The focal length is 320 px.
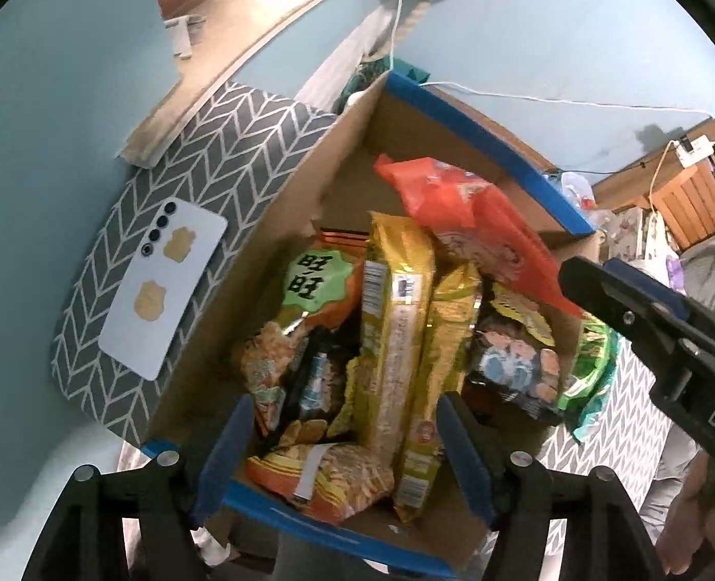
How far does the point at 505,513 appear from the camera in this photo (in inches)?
2.19

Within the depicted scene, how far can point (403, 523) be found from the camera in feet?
0.685

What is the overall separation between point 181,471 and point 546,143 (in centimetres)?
156.8

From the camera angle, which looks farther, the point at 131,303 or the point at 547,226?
the point at 547,226

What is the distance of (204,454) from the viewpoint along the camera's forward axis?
6.9 centimetres

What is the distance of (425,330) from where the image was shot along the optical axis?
19.1 cm

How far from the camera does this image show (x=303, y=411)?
17.8 cm

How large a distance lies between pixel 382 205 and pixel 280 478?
0.243 m

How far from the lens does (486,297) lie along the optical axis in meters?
0.191

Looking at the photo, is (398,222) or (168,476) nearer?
(168,476)

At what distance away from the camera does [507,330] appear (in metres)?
0.176

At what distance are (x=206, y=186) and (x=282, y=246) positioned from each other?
0.368ft

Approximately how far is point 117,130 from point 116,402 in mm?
248

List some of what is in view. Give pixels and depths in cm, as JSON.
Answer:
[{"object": "white phone", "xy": [164, 284], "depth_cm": 23.5}, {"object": "red-orange bag", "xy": [467, 213], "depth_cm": 16.4}, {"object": "gold packs", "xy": [396, 325], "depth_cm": 18.4}, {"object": "grey chevron cloth", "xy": [205, 169], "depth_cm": 26.5}]

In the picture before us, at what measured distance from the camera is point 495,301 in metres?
0.188

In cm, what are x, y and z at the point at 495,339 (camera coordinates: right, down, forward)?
(8.1, 2.8, 17.1)

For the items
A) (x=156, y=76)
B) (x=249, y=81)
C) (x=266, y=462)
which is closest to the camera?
(x=266, y=462)

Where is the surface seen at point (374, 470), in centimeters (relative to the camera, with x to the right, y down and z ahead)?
(1.2, 11.8, 18.3)
